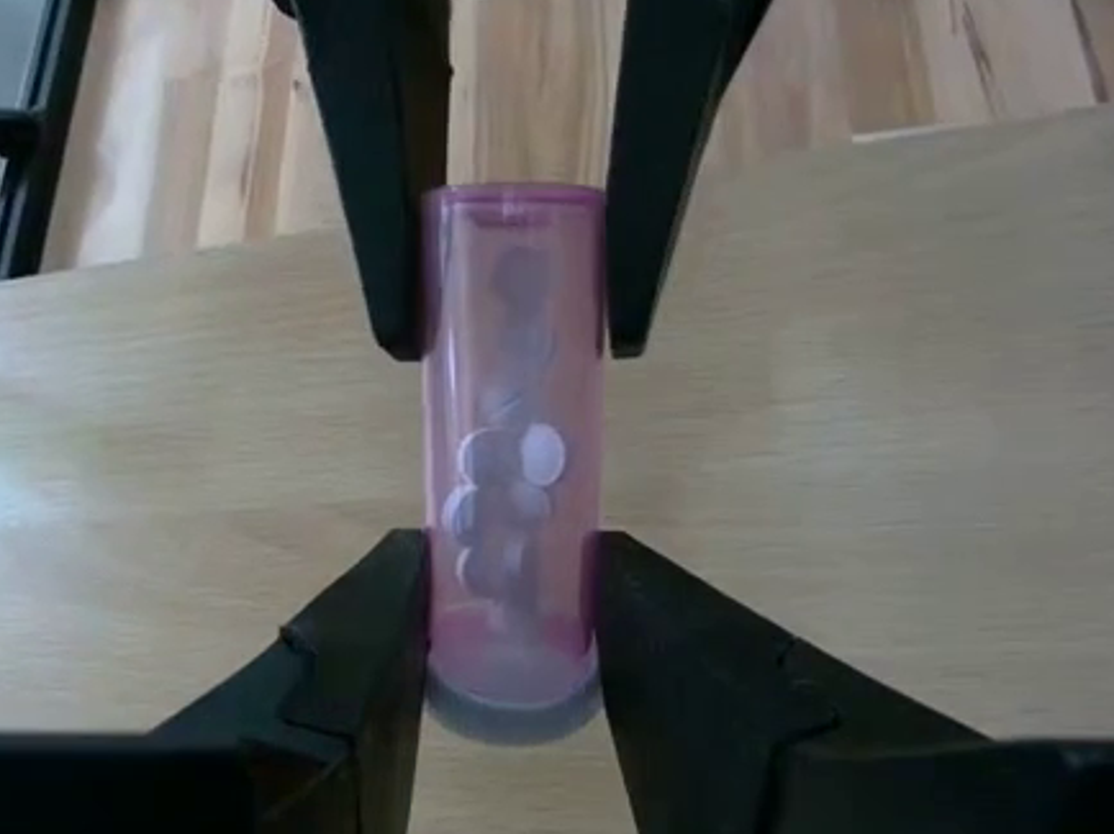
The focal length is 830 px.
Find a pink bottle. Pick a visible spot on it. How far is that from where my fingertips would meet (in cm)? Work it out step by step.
Where the fingertips would meet: at (524, 572), depth: about 11.0 cm
Pink bottle: at (514, 447), depth: about 9.8 cm
Ahead = object depth - fingertip depth = 9.8 - 11.0 = -1.2 cm
Right of the fingertips: about -0.2 cm
Down from the fingertips: about -1.7 cm
Total distance = sqrt(ahead^2 + right^2 + down^2) = sqrt((-1.2)^2 + (-0.2)^2 + (-1.7)^2) = 2.1 cm
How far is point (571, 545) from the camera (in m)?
0.098
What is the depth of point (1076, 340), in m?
0.162
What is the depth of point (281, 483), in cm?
20.1
